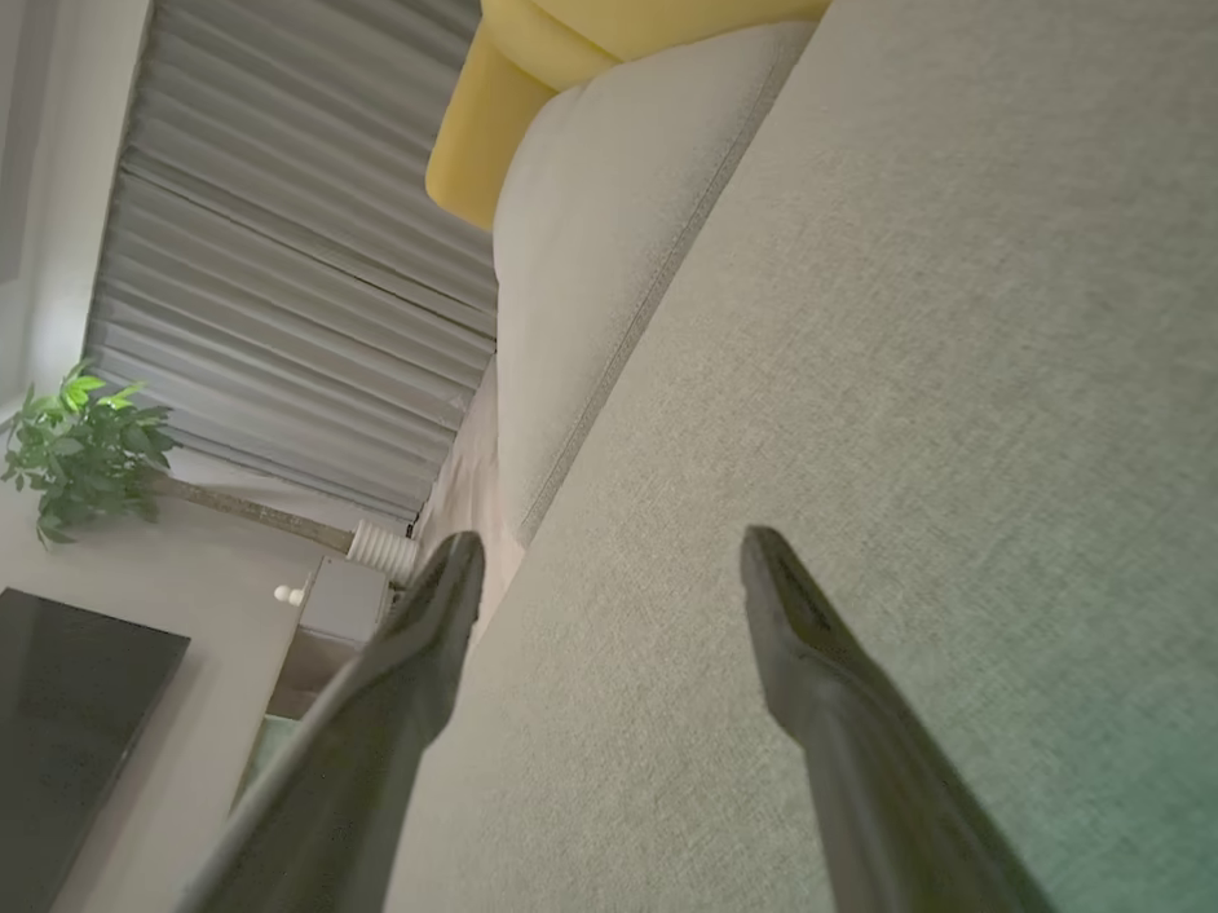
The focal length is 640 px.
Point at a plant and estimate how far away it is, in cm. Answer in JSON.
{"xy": [88, 445], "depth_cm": 281.2}
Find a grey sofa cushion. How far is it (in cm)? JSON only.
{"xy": [1031, 361], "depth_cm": 14.1}
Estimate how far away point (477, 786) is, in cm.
34.5
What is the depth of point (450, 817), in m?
0.368
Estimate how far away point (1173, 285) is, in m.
0.119
